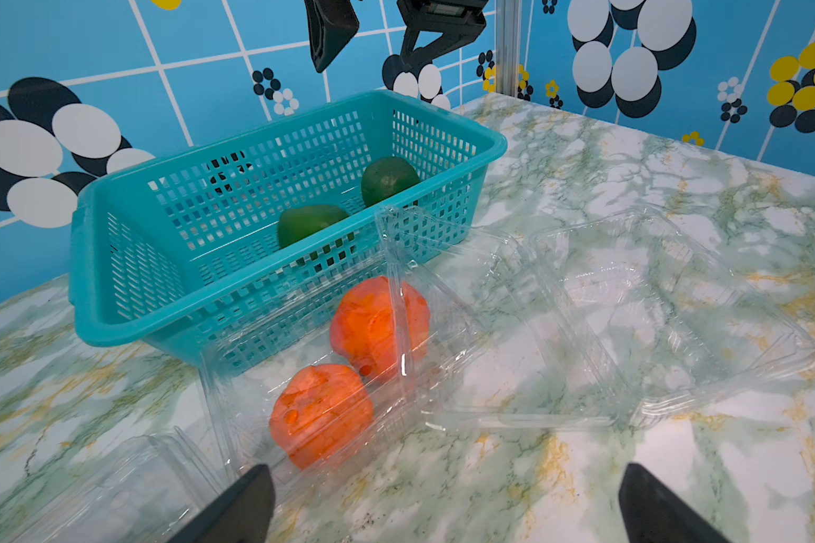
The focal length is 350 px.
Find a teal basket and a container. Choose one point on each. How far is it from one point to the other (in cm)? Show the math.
Teal basket: pixel (181, 269), depth ≈ 40.3 cm
Container: pixel (697, 337), depth ≈ 29.7 cm
Gap in the image plane ≈ 51.3 cm
Depth gap = 40.3 - 29.7 = 10.6 cm
Straight-line distance = sqrt(gap in the image plane^2 + depth gap^2) = sqrt(51.3^2 + 10.6^2) = 52.4 cm
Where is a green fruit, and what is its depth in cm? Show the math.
Location: (388, 177)
Edge pixels: (361, 189), (410, 165)
Span in pixels = sqrt((410 - 361)^2 + (189 - 165)^2) = 55 px
True span ≈ 6.0 cm
Depth = focal length * true span / span in pixels = 350 * 6.0 / 55 = 38.2 cm
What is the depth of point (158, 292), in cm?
32.3
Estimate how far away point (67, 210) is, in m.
0.431
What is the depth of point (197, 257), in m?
0.421
